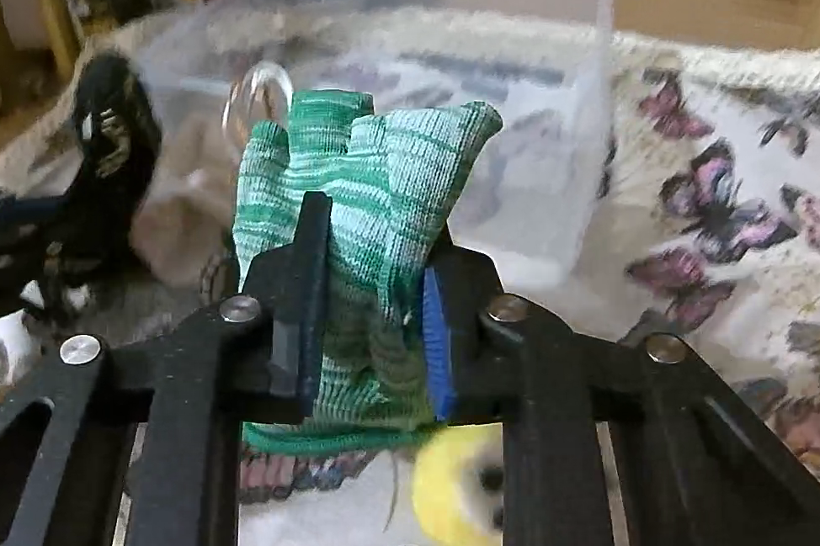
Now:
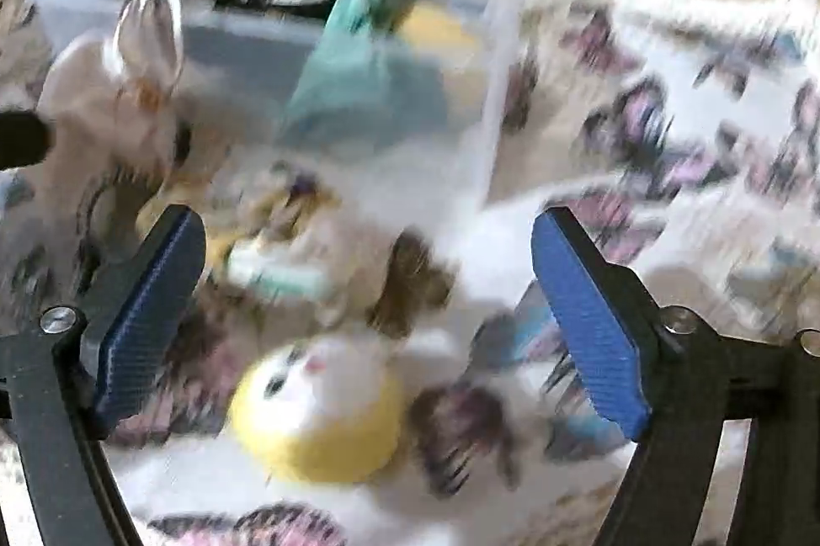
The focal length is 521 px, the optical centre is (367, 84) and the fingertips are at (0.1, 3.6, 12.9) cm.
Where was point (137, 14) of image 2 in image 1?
[247, 98]
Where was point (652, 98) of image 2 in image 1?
[722, 161]
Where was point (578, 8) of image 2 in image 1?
[651, 73]
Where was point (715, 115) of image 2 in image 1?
[779, 175]
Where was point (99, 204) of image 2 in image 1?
[218, 277]
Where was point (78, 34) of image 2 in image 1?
[183, 115]
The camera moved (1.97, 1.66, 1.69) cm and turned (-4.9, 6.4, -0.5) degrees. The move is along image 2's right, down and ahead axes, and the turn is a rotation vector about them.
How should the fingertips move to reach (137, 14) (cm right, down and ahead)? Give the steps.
Same point in image 1: (247, 98)
Lens distortion: too large to triangulate
Estimated depth ~ 20.7 cm
Right of the camera ~ -9.9 cm
Down from the camera ~ -3.0 cm
Offset = (right, down, depth) - fingertips = (-9.9, -3.0, 20.7) - (0.1, 3.6, 12.9) = (-10.0, -6.6, 7.8) cm
Is that point where the fingertips would close? no
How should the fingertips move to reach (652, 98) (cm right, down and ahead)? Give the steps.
Same point in image 1: (722, 161)
Lens distortion: too large to triangulate
Estimated depth ~ 24.9 cm
Right of the camera ~ 15.2 cm
Down from the camera ~ 0.7 cm
Offset = (right, down, depth) - fingertips = (15.2, 0.7, 24.9) - (0.1, 3.6, 12.9) = (15.1, -2.9, 12.0) cm
Is that point where the fingertips would close? no
